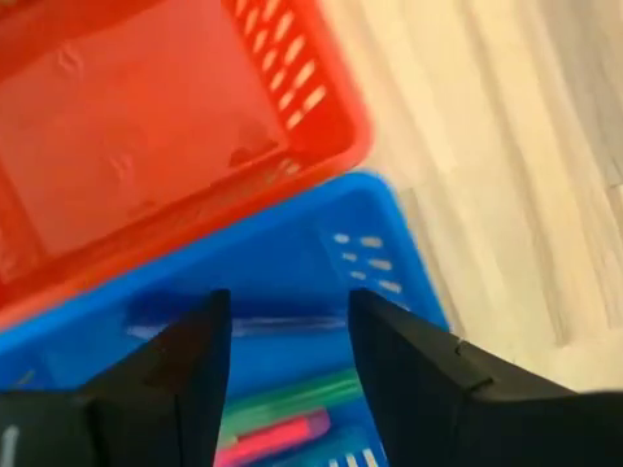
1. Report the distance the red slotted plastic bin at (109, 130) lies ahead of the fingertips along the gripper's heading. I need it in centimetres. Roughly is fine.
6 centimetres
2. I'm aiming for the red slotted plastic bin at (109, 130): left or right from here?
Left
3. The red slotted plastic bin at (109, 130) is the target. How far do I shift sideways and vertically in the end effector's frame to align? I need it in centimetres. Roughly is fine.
6 centimetres to the left; 4 centimetres up
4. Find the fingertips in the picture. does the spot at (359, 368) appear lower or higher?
Lower
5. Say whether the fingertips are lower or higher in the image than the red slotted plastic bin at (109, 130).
Lower
